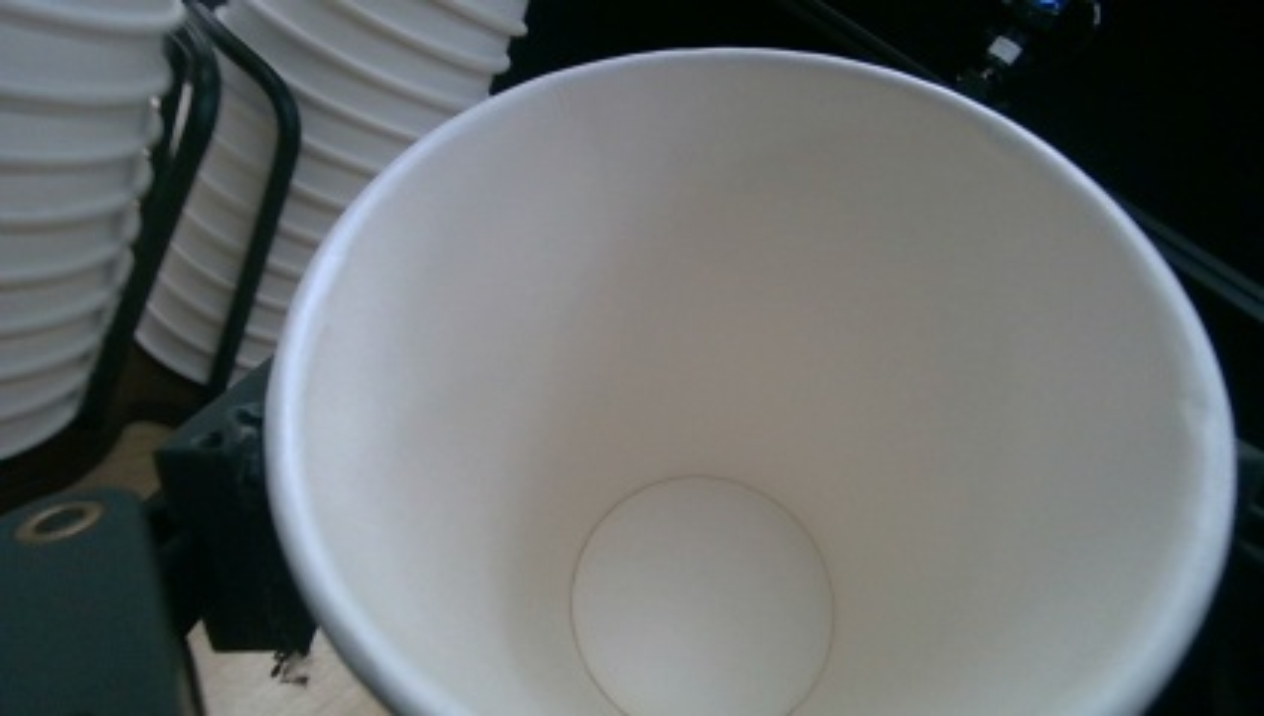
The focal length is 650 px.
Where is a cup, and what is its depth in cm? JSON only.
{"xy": [746, 416], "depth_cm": 12.1}
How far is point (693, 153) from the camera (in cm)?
9.9
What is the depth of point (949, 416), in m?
0.093
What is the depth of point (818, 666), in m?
0.115
